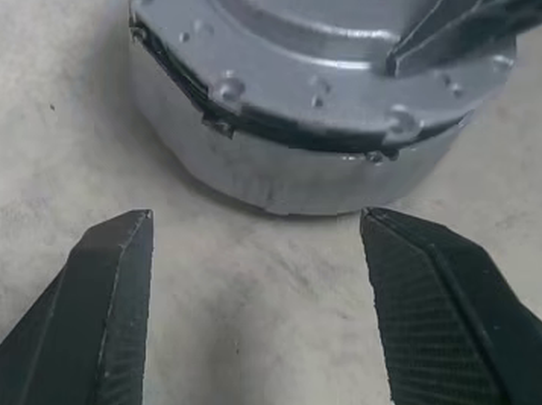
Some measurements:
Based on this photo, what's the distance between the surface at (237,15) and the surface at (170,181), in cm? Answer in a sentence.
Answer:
The direct distance between the surface at (237,15) and the surface at (170,181) works out to 3.8 centimeters.
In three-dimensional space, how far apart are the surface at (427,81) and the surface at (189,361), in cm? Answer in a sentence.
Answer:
As the crow flies, the surface at (427,81) to the surface at (189,361) is 6.8 centimeters.
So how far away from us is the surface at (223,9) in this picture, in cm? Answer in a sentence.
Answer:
The camera sees the surface at (223,9) at a depth of 12.0 centimeters.
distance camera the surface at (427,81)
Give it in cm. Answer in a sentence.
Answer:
The estimated depth of the surface at (427,81) from the camera is 11.6 centimeters.
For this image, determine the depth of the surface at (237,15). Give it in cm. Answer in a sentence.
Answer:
The estimated depth of the surface at (237,15) from the camera is 11.8 centimeters.
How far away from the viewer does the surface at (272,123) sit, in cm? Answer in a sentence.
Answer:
The z-distance from the camera to the surface at (272,123) is 10.7 centimeters.
